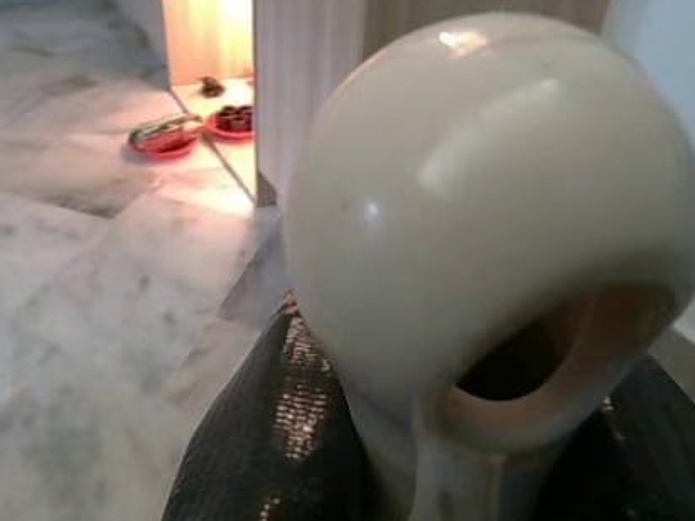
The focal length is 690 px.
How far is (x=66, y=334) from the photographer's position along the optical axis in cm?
115.1

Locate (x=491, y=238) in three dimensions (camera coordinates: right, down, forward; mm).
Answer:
(13, -2, 59)

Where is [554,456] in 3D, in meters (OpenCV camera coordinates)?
(0.020, 0.019, 0.067)

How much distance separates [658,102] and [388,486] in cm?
4.7

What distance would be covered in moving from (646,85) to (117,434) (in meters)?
1.03

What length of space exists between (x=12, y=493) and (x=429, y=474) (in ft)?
3.33

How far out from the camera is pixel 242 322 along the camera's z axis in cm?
119.6

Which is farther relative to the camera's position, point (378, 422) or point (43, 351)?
point (43, 351)

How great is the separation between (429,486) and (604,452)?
1.8 centimetres

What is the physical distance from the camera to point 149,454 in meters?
0.98

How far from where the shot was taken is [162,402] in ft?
3.45

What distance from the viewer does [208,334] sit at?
46.00 inches

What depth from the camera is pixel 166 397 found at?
105.6 centimetres

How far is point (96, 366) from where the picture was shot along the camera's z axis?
1099 millimetres

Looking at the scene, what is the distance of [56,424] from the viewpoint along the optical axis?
1009 millimetres

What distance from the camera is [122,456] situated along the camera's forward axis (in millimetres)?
974

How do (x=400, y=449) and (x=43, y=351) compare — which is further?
(x=43, y=351)

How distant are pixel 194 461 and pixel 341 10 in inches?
38.24

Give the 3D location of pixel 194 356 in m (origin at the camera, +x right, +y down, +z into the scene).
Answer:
(-0.245, 0.155, 1.127)

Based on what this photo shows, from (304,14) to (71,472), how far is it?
0.75m
